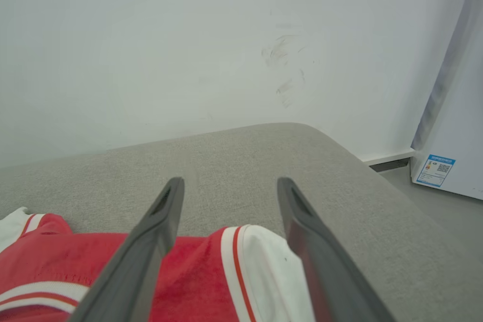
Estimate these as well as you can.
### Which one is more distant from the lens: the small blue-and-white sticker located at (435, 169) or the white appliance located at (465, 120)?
The small blue-and-white sticker is deeper.

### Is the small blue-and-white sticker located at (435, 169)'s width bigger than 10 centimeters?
No

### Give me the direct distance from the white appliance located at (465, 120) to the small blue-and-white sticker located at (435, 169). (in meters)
Approximately 0.182 meters.

